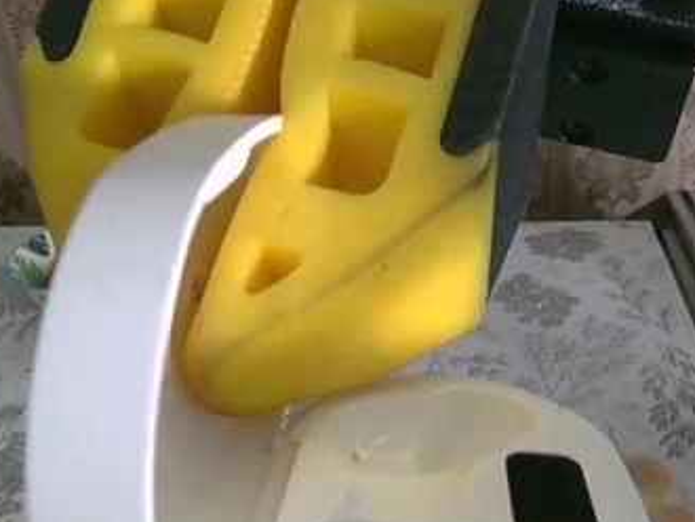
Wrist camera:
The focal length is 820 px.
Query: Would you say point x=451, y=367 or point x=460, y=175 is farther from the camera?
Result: Point x=451, y=367
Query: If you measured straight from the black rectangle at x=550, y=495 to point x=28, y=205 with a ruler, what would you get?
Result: About 0.798 meters
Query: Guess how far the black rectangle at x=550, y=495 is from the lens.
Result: About 0.073 meters
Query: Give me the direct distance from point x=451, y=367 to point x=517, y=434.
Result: About 0.416 meters
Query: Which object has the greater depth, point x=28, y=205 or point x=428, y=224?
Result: Point x=28, y=205
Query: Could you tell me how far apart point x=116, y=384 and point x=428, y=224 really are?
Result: About 0.034 meters
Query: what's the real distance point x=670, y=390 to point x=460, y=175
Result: About 0.417 meters
